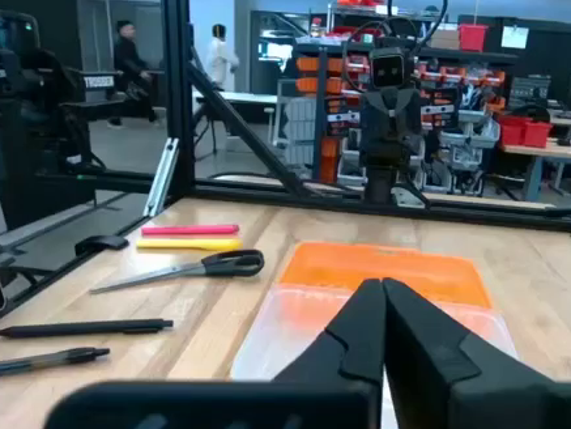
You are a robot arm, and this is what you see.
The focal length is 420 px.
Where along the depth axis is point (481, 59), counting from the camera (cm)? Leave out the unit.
200.0

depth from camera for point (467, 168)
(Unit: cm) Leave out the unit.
216.3

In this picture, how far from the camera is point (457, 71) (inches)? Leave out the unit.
81.4

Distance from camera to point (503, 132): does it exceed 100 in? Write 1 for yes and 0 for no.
0

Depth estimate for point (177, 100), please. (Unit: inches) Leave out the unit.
29.5

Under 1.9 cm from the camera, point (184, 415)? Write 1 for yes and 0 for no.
0

